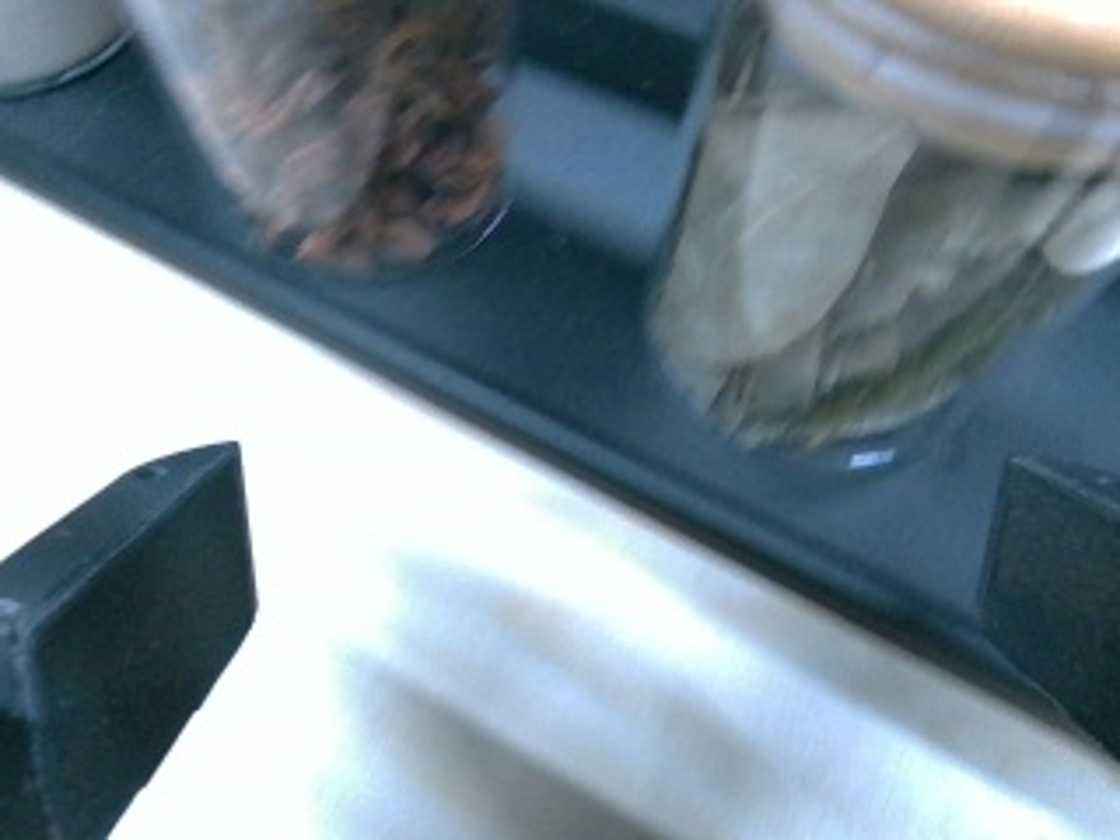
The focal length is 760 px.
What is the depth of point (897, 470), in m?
0.137
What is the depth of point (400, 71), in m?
0.124
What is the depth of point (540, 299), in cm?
15.3
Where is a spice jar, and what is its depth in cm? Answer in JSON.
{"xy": [330, 92], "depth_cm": 12.3}
